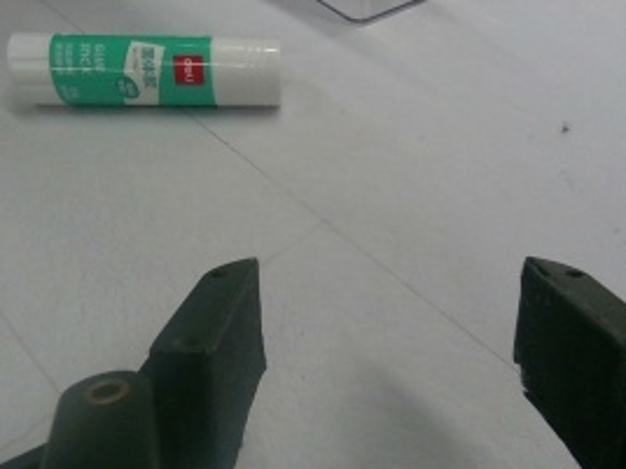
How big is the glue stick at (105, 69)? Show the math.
True span ≈ 9.5 cm
Opposite edges: (10, 68), (278, 72)
Span in the image = √((278 − 10)² + (72 − 68)²) = 268 px
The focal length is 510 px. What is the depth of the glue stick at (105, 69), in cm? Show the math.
Distance = focal length × true span ÷ span in the image = 510 × 9.5 ÷ 268 = 18.1 cm
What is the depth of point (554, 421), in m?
0.086
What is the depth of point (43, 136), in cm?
18.7
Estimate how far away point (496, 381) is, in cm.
14.3
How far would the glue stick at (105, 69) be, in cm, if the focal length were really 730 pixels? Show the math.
Distance = focal length × true span ÷ span in the image = 730 × 9.5 ÷ 268 = 25.9 cm
